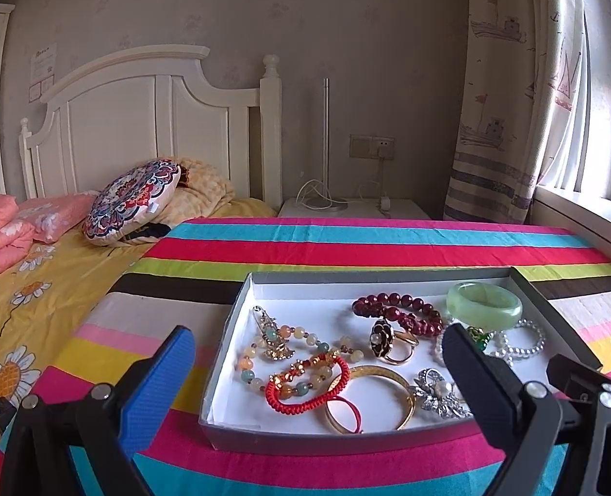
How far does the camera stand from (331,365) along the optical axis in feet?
0.675

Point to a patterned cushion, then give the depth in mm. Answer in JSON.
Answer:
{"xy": [133, 202], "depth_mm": 726}

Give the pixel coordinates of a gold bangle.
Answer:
(381,398)

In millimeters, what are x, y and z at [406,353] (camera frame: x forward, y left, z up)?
(219, -80, -84)

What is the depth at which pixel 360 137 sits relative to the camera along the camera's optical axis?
3.501ft

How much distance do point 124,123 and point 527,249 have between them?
1.409m

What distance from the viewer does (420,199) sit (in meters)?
1.148

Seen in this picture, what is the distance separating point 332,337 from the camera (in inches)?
9.56

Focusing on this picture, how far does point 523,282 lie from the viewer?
10.16 inches

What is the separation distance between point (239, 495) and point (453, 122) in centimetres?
125.8

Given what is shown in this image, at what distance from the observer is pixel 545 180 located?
1.903ft

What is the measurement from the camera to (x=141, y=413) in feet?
0.218

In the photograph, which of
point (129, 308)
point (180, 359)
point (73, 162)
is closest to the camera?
point (180, 359)

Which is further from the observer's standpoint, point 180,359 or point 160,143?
point 160,143

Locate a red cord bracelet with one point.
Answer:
[308,391]

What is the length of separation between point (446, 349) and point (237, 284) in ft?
0.856

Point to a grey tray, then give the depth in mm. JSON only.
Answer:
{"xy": [301, 440], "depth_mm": 135}

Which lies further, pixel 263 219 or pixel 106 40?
pixel 106 40

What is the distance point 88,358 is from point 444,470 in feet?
0.952

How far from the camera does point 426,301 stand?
0.281 m

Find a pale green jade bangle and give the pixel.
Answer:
[484, 306]

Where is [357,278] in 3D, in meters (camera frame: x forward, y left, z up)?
(0.288, -0.051, -0.030)

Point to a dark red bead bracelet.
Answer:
[398, 311]
